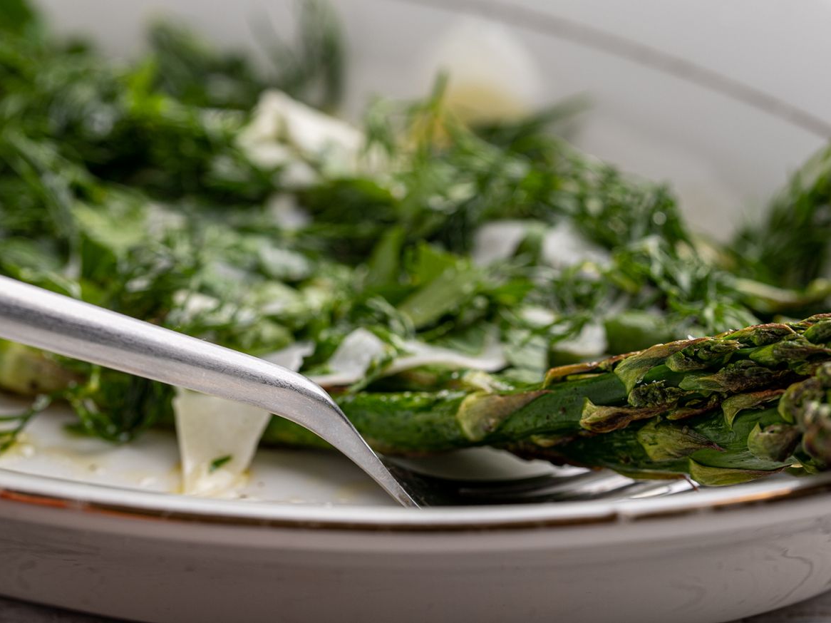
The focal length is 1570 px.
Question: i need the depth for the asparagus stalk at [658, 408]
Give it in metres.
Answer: 0.267 metres

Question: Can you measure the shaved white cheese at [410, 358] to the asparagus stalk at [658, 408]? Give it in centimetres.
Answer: 6.9 centimetres

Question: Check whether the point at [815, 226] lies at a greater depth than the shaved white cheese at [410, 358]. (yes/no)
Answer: Yes

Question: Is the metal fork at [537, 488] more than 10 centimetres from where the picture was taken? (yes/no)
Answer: Yes

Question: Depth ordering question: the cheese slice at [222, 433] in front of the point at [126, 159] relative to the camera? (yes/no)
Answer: Yes

